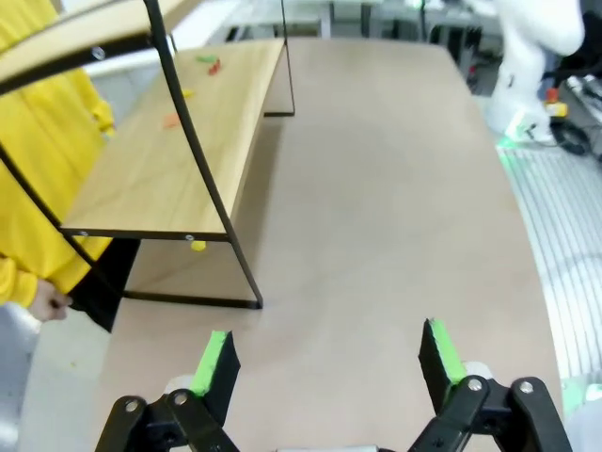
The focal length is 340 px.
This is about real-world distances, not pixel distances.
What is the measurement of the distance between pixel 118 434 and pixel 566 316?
677 mm

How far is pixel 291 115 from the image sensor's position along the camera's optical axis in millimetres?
630

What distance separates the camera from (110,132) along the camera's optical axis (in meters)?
0.60

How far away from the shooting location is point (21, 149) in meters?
0.35

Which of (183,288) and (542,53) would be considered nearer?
(183,288)

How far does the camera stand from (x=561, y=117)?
775 mm

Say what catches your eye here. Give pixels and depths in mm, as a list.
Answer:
- shelf [170,160]: 336 mm

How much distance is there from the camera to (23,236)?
400 mm

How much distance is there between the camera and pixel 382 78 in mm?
699

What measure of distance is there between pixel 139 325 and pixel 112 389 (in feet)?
0.31

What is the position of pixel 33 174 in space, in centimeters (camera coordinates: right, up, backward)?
(-41.2, 10.3, -38.3)

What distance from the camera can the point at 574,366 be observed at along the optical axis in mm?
433

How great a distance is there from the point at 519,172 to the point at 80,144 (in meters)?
0.93

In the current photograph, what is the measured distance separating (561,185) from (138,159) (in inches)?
34.92

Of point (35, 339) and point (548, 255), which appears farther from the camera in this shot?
point (35, 339)

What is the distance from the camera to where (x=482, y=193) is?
0.49 m

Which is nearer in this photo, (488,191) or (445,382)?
(445,382)

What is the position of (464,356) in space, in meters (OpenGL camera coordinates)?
(0.183, -0.132, -0.356)
